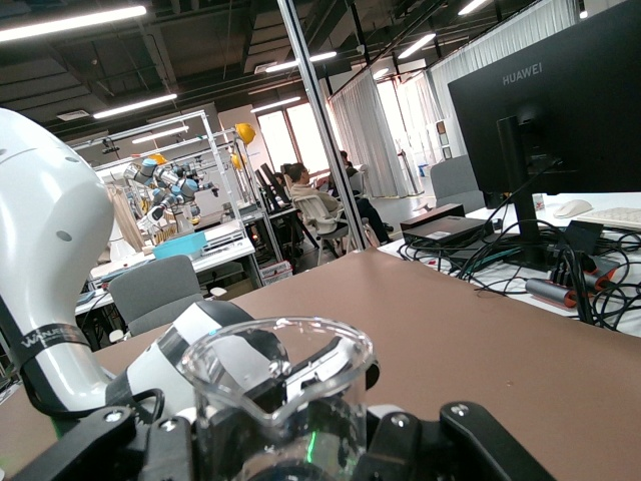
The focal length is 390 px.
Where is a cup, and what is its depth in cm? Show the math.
Position in the image: (278, 383)
Edge pixels: (196, 398), (364, 398)
Span in pixels = 364 - 196 = 168 px
Real span ≈ 4.6 cm
Depth = focal length · real span / span in pixels = 390 · 4.6 / 168 = 10.7 cm
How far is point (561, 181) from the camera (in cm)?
82.3
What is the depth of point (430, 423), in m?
0.113
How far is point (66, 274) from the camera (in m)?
0.405
